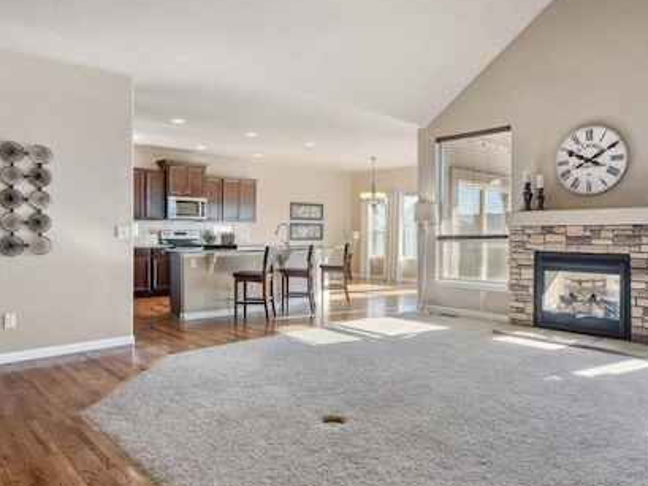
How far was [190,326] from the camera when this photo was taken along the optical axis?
6.14 metres

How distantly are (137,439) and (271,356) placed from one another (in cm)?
182

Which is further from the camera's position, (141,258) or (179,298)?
(141,258)

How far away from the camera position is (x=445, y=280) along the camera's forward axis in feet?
22.6

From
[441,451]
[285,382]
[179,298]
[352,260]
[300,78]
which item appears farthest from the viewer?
[352,260]

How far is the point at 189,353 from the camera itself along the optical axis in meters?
4.68

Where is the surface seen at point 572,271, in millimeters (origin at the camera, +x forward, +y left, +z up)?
(5314, -2729, -310)

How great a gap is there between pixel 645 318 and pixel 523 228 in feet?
5.16

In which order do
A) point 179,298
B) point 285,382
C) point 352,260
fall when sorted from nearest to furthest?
point 285,382 < point 179,298 < point 352,260

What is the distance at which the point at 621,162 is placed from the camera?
5.00m

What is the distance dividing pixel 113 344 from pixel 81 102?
7.67 ft

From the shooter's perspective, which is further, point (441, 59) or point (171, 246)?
point (171, 246)

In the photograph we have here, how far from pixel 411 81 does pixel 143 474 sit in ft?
16.7

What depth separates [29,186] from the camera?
4.55m

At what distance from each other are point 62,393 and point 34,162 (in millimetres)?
2127

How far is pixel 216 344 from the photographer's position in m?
5.11

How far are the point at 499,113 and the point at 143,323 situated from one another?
17.0 feet

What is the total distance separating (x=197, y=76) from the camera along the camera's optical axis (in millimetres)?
5260

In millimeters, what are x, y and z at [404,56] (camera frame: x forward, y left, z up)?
(5552, -918, 2108)

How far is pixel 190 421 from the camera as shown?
2.99m

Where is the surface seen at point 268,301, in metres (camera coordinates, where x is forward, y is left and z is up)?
(7.19, 0.78, -0.83)

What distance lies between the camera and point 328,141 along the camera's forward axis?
858 cm

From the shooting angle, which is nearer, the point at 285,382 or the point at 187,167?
the point at 285,382
